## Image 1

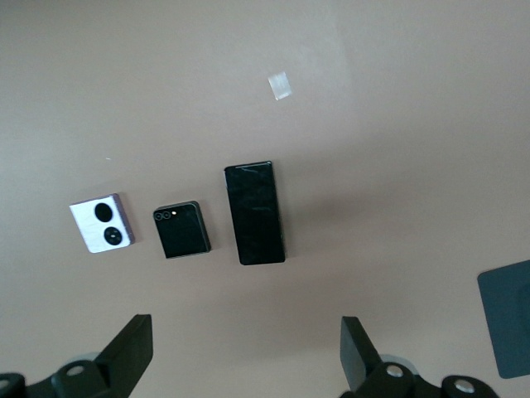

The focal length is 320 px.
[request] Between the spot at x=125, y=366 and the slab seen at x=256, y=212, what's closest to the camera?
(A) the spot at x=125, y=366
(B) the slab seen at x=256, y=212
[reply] A
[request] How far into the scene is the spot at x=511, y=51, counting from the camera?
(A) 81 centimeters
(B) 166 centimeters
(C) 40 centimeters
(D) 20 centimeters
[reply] C
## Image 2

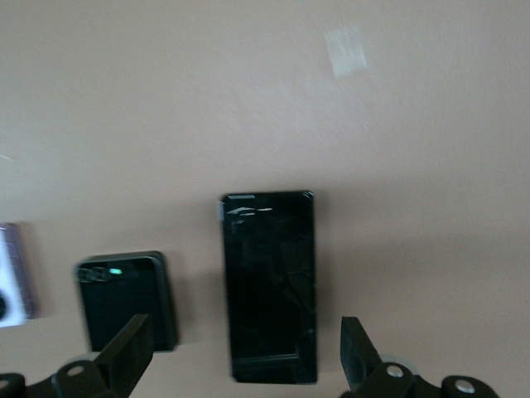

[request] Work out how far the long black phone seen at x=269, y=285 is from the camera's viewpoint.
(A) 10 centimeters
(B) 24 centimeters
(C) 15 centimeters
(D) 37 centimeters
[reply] B
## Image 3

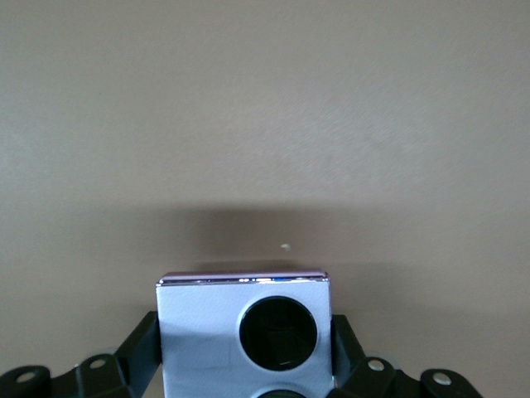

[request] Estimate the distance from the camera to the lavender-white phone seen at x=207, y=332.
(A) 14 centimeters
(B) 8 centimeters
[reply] A
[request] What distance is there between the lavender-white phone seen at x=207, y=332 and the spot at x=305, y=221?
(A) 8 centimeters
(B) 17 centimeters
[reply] A
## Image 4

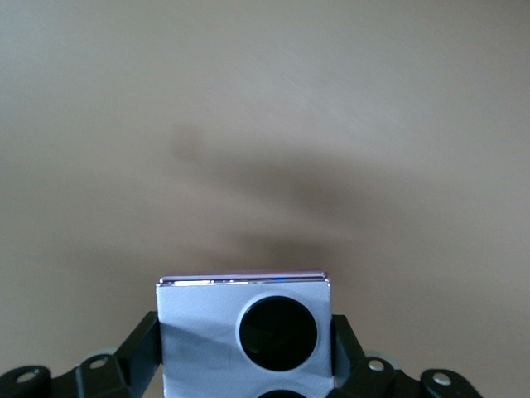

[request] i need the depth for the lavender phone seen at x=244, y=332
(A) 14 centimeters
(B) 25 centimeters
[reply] A
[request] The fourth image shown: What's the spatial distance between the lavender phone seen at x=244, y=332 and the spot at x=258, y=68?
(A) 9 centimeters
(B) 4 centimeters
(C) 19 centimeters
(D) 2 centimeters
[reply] C
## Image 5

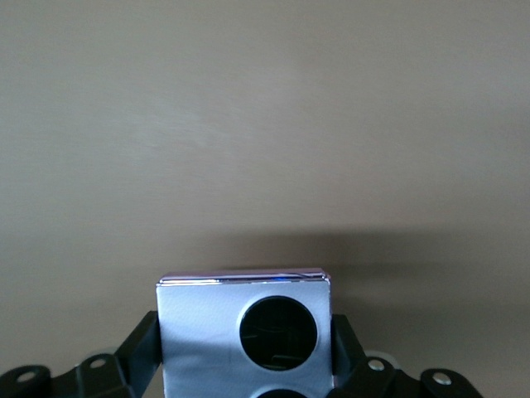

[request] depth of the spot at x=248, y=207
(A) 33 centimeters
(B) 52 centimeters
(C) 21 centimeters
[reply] C
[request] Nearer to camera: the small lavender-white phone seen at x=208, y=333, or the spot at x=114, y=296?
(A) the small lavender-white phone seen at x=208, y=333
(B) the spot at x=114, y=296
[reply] A
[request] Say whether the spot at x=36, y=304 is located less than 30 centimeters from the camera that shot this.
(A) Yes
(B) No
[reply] A
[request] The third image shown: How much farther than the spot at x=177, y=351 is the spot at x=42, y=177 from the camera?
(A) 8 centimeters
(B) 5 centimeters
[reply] B
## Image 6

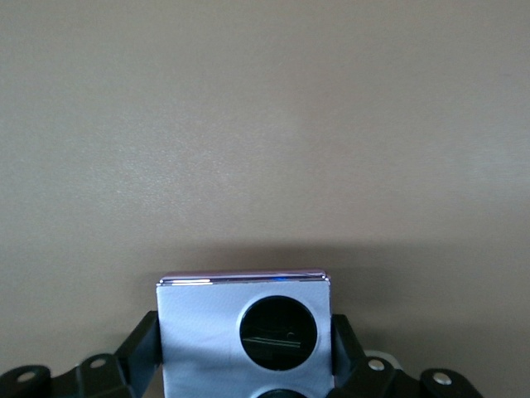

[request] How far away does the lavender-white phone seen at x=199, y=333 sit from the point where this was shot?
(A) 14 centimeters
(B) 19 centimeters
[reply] A
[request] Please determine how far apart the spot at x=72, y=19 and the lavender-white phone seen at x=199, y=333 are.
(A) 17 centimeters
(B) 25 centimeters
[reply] A
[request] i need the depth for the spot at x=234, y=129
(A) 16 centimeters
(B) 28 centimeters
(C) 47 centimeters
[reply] A
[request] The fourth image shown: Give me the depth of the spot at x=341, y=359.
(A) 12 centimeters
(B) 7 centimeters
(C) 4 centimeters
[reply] A
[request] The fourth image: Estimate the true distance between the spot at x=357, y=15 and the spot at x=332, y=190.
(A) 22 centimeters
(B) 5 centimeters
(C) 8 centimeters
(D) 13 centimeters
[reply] D
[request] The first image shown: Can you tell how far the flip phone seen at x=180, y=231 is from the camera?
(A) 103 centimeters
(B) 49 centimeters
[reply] B
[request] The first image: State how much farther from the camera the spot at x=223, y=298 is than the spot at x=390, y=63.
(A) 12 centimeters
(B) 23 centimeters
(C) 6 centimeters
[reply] A
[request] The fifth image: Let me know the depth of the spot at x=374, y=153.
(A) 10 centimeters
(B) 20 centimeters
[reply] B
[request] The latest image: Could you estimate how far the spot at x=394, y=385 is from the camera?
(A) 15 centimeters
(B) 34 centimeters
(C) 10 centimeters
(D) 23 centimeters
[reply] C
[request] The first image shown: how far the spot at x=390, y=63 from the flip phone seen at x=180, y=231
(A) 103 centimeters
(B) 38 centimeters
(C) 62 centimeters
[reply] B
